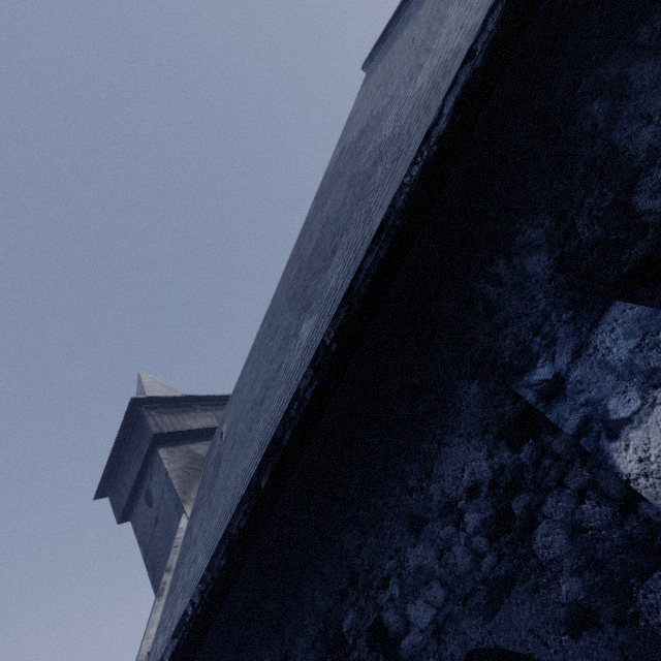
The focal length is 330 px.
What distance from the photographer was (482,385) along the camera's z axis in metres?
2.29

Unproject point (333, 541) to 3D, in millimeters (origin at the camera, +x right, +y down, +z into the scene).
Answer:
(23, 1878, 2939)

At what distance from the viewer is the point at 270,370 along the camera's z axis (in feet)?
18.6

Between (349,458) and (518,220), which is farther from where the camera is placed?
(349,458)

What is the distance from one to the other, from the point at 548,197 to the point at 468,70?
0.96 m

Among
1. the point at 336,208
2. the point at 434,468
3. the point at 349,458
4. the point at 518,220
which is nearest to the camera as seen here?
the point at 518,220

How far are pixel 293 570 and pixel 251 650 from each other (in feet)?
3.75

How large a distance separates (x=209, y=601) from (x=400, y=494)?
233cm

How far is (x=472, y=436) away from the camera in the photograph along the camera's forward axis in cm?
230

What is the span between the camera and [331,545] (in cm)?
295

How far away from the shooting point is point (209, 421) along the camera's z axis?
12172 millimetres

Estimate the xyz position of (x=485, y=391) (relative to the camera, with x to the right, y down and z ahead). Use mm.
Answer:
(1069, 423, 2273)

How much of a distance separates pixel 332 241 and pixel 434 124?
2769 millimetres

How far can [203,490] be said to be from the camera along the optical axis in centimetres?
813

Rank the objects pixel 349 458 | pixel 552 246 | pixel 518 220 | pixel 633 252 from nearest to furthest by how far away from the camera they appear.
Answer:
pixel 633 252
pixel 552 246
pixel 518 220
pixel 349 458

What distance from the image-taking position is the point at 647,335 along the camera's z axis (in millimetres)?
1449

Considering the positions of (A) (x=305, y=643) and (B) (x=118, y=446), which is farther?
(B) (x=118, y=446)

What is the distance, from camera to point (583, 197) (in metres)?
2.04

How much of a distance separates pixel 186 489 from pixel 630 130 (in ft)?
37.3

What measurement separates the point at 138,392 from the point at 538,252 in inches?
652

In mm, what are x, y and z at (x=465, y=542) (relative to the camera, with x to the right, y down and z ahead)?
(922, 1451, 2260)

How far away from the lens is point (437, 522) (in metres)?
2.39

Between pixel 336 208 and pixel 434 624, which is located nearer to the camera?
pixel 434 624
